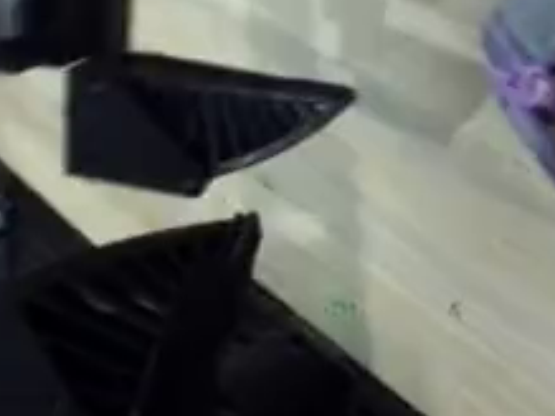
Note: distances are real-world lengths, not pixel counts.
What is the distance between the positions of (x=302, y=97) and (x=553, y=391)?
175 mm

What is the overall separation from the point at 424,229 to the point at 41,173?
406 millimetres

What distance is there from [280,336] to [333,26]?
0.176 meters

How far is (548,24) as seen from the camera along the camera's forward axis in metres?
0.275

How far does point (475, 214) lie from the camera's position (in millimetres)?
416

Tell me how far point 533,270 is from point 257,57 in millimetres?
208

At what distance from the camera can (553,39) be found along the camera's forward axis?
0.866ft

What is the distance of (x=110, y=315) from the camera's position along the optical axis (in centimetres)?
15.3

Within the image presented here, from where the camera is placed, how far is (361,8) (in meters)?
0.450

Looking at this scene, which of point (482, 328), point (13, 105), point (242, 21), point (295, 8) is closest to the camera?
point (482, 328)

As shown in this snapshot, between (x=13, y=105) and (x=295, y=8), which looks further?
(x=13, y=105)

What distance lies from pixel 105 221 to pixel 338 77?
11.01 inches

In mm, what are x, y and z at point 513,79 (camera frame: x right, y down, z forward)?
(70, -38, 270)

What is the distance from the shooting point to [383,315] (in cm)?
48.0

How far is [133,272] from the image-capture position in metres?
0.162

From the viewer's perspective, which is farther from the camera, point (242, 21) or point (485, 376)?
point (242, 21)

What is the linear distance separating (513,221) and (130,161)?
164 millimetres

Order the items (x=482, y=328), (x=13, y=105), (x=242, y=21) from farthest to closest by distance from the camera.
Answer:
(x=13, y=105)
(x=242, y=21)
(x=482, y=328)

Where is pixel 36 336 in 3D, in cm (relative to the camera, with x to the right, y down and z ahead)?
(-3.4, 1.8, 14.5)

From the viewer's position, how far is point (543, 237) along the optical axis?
388 millimetres

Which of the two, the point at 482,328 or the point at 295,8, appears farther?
the point at 295,8

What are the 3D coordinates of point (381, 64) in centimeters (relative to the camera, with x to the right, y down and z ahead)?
(5.0, -6.9, 44.6)

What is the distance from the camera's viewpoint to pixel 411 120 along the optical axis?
0.437 m
